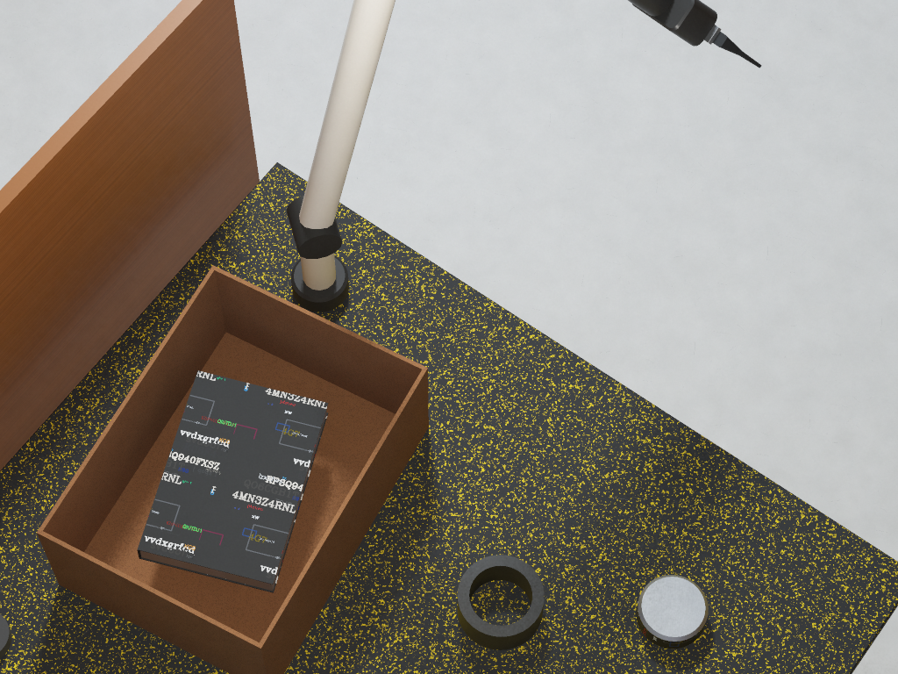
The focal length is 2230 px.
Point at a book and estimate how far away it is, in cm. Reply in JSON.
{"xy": [233, 482], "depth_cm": 268.0}
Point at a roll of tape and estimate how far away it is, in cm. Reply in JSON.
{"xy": [513, 575], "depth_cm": 270.8}
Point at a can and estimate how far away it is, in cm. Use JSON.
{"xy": [672, 612], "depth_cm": 267.8}
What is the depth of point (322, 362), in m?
2.810
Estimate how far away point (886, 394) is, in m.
3.562
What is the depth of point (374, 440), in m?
2.814
